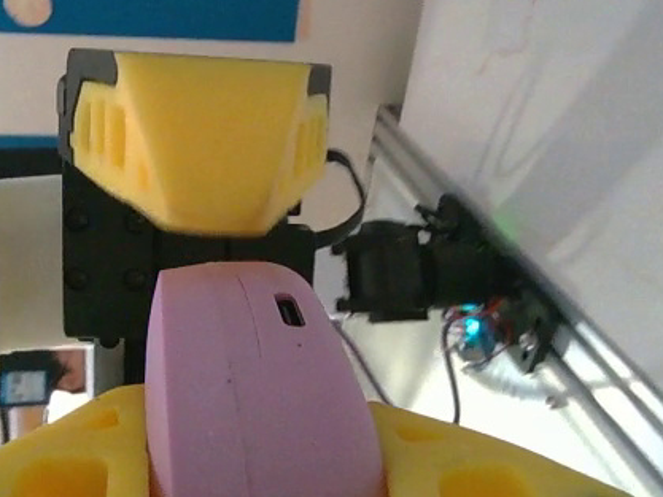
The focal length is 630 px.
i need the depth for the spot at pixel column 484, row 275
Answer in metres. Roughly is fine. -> 0.57 m
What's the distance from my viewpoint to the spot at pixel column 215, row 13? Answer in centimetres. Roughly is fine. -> 70 cm
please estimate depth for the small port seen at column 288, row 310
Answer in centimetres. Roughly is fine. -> 9 cm
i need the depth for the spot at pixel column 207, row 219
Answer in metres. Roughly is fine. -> 0.10 m
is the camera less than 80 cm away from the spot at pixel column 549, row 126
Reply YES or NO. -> YES
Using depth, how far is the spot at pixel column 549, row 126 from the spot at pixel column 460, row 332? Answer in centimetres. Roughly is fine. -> 23 cm
